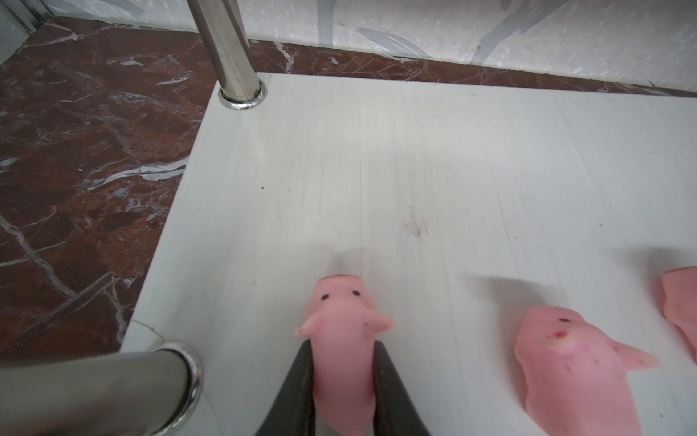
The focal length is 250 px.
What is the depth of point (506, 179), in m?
0.147
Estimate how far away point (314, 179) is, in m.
0.141
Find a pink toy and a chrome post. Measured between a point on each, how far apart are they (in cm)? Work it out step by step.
Pink toy: pixel (579, 402), depth ~ 8.2 cm
Chrome post: pixel (231, 58), depth ~ 13.8 cm
Gap in the image plane ~ 20.1 cm
Depth gap = 13.8 - 8.2 = 5.6 cm
Straight-line distance = sqrt(gap in the image plane**2 + depth gap**2) = sqrt(20.1**2 + 5.6**2) = 20.9 cm
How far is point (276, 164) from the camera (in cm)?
14.4
